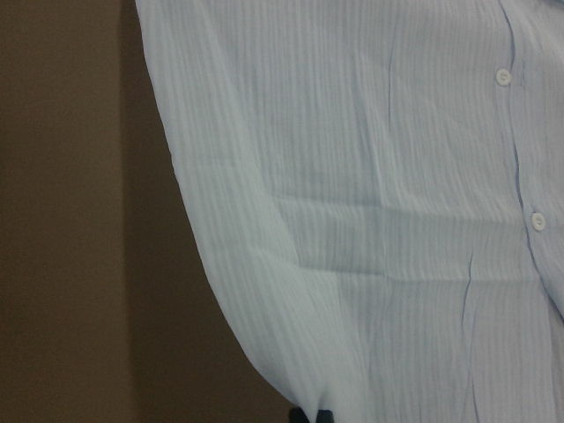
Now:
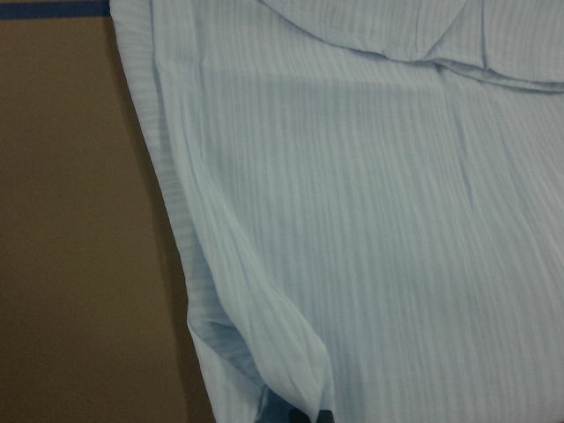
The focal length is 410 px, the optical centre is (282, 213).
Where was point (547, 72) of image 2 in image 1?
out of view
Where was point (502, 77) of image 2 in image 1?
out of view
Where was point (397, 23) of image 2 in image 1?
out of view
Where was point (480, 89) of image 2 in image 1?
out of view
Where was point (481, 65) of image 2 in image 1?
out of view
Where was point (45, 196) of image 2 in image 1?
out of view
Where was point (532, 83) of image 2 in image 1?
out of view
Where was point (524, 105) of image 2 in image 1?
out of view
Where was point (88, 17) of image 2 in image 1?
out of view
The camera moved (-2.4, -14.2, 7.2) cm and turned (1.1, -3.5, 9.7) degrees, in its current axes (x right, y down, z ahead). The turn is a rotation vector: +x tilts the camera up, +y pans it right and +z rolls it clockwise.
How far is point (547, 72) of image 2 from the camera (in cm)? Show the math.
In image 1: out of view, so can't triangulate
Estimated depth ≈ 24.3 cm
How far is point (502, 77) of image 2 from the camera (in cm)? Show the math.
In image 1: out of view, so can't triangulate
Estimated depth ≈ 23.6 cm
